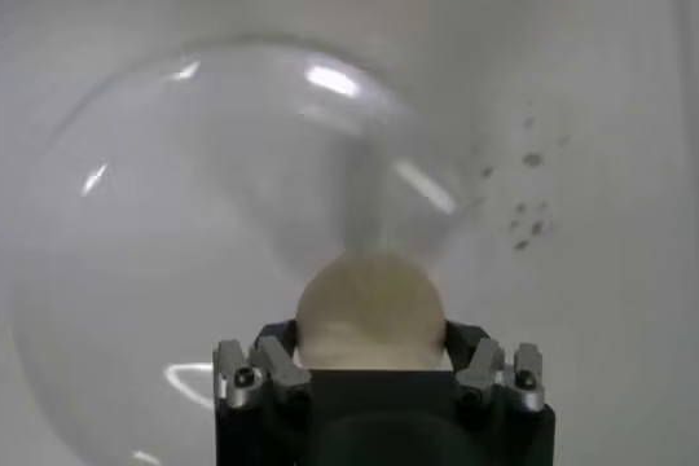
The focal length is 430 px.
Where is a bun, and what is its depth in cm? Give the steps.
Pixel: (369, 310)
Edge pixels: (297, 311), (443, 311)
Size in the image = 443 - 297 = 146 px
Actual size ~ 7.5 cm
Distance = focal length * actual size / size in the image = 430 * 7.5 / 146 = 22.1 cm
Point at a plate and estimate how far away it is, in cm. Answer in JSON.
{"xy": [163, 250], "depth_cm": 30.4}
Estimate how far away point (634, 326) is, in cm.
34.6
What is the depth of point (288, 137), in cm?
31.6
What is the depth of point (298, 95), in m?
0.315
